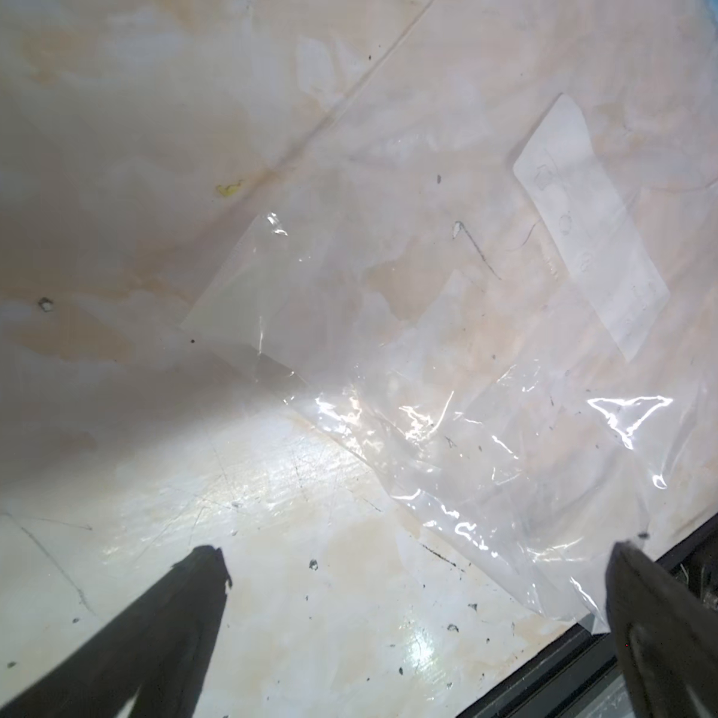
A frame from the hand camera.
lateral move to align with the white label near 557,168: Right 0.07 m.
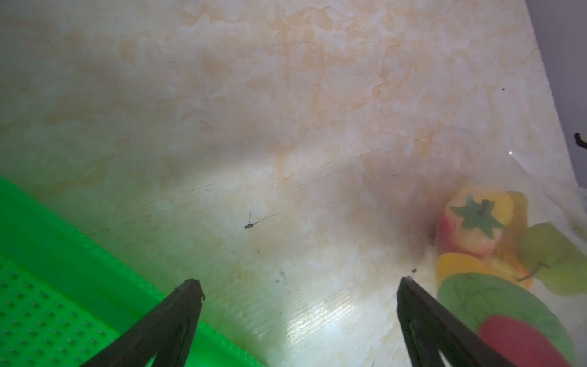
lateral move to align with the green basket near 62,317: Left 0.17 m.
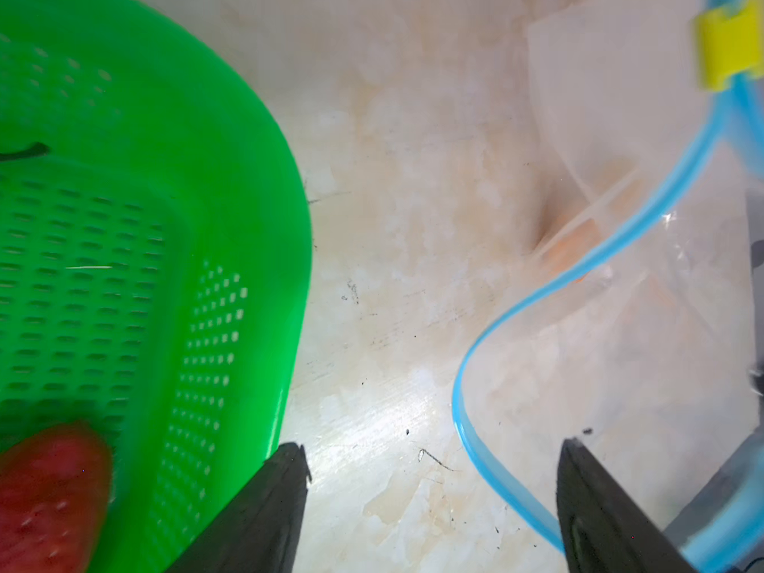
lateral move to align with the green basket near 93,285: Left 0.15 m.
